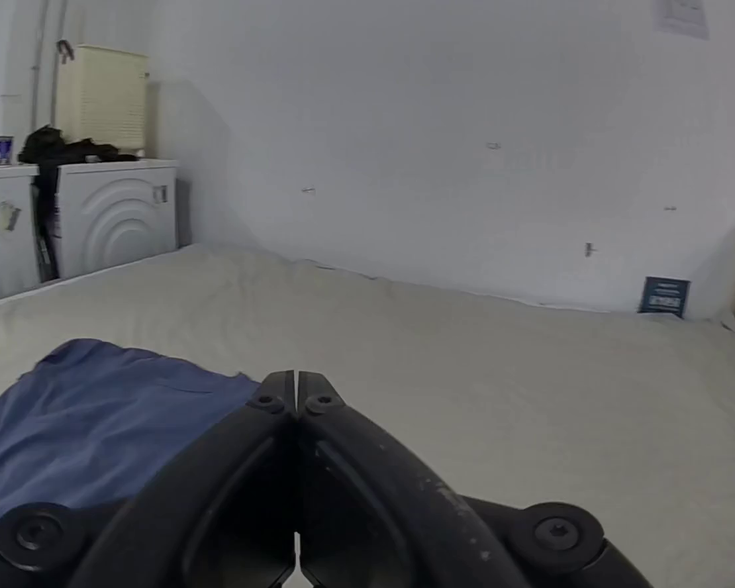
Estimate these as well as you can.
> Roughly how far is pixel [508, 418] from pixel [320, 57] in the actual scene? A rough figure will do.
126 cm
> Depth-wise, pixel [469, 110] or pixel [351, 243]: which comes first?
pixel [469, 110]
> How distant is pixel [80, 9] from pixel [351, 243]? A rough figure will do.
207 cm
